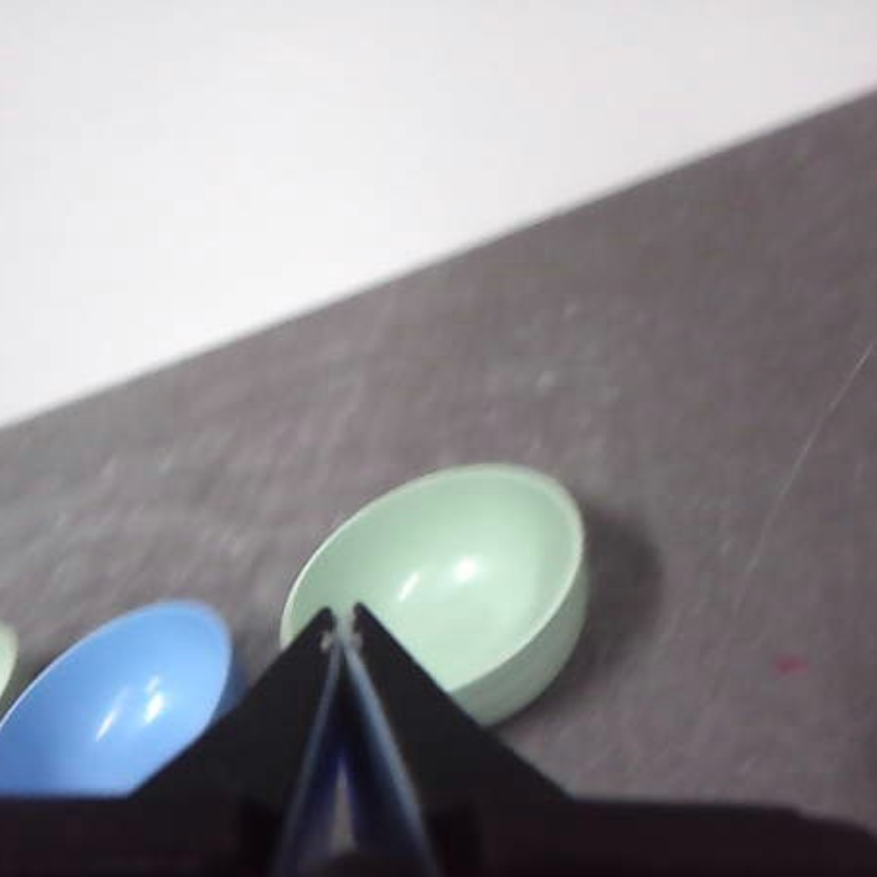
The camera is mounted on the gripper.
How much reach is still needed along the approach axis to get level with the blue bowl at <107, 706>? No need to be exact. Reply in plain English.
Something like 265 mm.

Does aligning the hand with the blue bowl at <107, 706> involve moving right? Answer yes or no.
no

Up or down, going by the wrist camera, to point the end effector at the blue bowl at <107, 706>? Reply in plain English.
Down, in its own frame.

